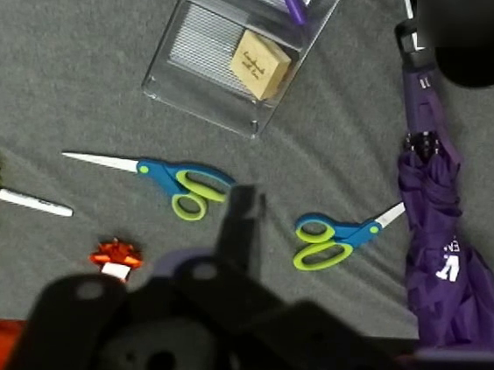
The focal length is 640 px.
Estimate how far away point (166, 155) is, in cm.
75.1
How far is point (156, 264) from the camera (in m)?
0.85
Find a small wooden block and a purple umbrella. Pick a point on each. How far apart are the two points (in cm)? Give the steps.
Small wooden block: pixel (262, 62), depth ≈ 63.0 cm
Purple umbrella: pixel (448, 276), depth ≈ 77.6 cm
Gap in the image plane ≈ 32.1 cm
Depth gap = 77.6 − 63.0 = 14.6 cm
Distance = √(gap in the image plane² + depth gap²) = √(32.1² + 14.6²) = 35.3 cm
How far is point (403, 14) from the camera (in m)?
0.65
